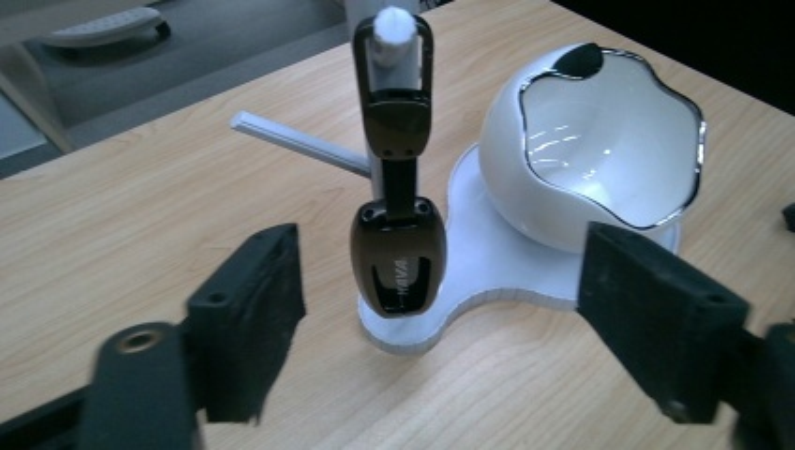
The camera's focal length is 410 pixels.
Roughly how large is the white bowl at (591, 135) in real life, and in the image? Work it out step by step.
True size ≈ 12.1 cm
Edges: (509, 83), (672, 224)
Size in the image = √((672 − 509)² + (224 − 83)²) = 216 px
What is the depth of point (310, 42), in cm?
158.4
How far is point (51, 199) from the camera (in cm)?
33.4
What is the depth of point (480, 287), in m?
0.264
